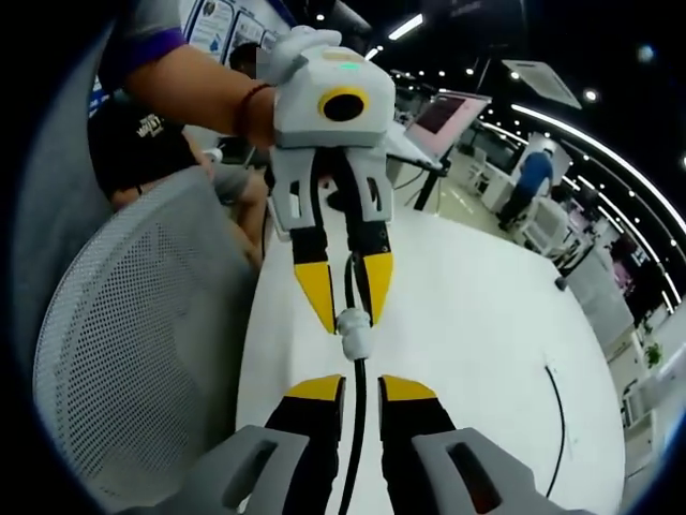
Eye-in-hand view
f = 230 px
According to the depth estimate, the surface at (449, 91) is 52.3 cm from the camera.
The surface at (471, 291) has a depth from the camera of 42.6 cm.
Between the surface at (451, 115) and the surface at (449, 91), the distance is 16.2 cm.
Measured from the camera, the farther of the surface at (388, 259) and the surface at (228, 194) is the surface at (228, 194).
